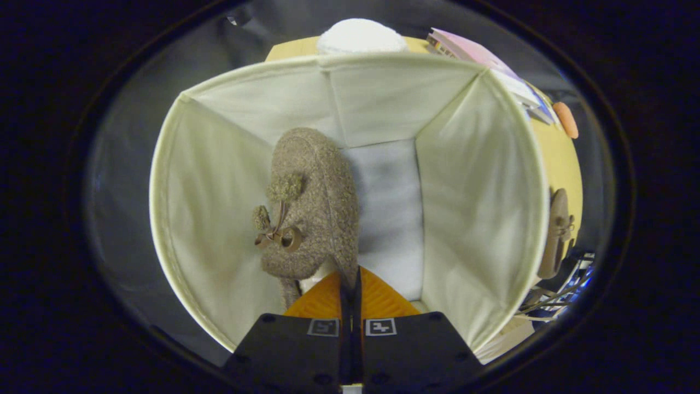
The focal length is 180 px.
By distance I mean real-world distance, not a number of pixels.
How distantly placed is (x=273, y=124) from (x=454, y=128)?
15.5cm

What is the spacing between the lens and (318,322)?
0.203ft

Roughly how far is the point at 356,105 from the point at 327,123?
38 millimetres

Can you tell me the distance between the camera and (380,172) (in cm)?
21.9

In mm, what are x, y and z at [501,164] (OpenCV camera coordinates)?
(91, -28, 82)

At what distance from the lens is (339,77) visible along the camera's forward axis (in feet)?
0.26

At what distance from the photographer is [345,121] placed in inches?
5.63

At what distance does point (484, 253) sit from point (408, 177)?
5.57 inches

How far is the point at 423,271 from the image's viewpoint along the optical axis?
22.2 centimetres

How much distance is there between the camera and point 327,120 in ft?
0.46

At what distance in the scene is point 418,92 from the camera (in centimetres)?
9.8

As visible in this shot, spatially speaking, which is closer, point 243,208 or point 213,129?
point 213,129

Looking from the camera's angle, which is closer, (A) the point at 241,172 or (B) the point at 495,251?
(B) the point at 495,251

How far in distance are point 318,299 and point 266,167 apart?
0.530 feet

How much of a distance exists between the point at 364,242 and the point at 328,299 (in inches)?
5.29

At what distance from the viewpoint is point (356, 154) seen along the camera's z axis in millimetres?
219

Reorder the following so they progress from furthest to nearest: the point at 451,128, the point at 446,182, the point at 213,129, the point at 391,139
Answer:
the point at 391,139 → the point at 446,182 → the point at 451,128 → the point at 213,129

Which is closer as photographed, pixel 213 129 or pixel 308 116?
pixel 213 129

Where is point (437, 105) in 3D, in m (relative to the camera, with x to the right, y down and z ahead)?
(0.068, -0.093, 0.116)

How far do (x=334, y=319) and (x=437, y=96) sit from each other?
0.17 meters

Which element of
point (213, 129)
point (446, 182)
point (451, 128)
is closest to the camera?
point (213, 129)

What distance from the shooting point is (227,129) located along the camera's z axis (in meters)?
0.11

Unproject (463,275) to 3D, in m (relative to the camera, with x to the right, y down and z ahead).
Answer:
(0.100, 0.076, 0.131)
